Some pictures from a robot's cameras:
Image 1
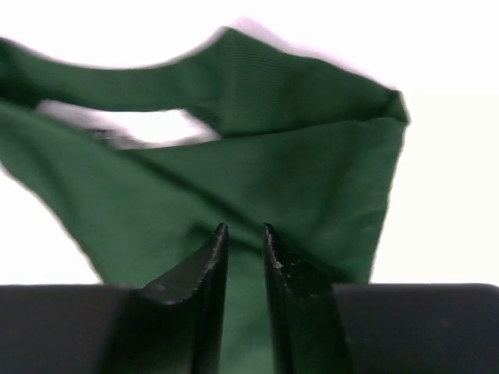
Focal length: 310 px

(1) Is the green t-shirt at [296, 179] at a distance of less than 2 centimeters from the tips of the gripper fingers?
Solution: no
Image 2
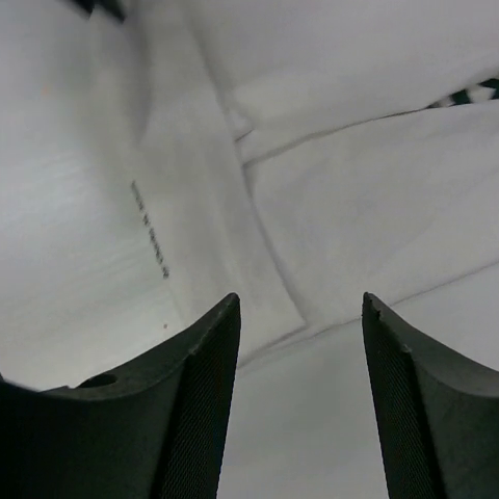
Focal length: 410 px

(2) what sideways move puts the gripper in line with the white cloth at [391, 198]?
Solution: right 6.1 centimeters
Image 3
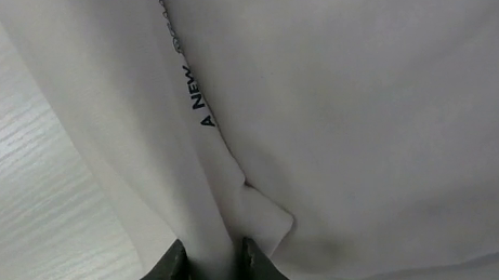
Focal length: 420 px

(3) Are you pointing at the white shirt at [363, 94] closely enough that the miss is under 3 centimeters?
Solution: no
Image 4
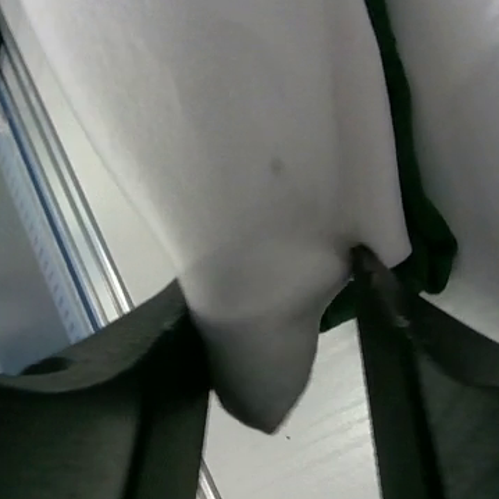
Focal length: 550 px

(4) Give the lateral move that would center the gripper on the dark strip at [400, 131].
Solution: right 3.0 centimeters
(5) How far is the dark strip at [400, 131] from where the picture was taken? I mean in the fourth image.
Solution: about 14.3 centimeters
